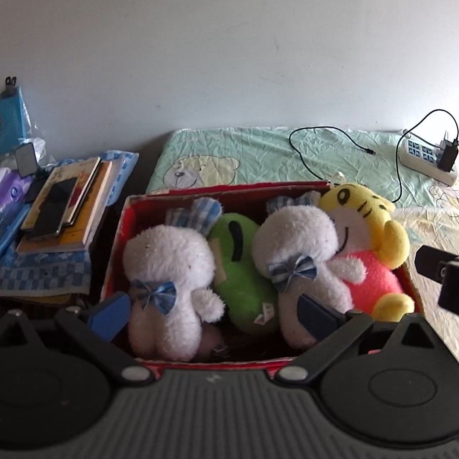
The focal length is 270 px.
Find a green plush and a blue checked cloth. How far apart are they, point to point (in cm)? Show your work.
Green plush: at (250, 296), depth ≈ 22.9 cm
Blue checked cloth: at (206, 210), depth ≈ 27.0 cm
Difference in the image plane ≈ 8.7 cm
Depth difference = 27.0 - 22.9 = 4.1 cm
Straight-line distance = √(difference in the image plane² + depth difference²) = √(8.7² + 4.1²) = 9.6 cm
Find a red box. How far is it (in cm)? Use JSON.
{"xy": [144, 212], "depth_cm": 30.8}
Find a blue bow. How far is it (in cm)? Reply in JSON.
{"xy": [300, 266], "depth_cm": 20.6}
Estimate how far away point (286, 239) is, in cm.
20.4
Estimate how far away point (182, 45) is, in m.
0.488
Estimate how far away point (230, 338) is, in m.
0.240
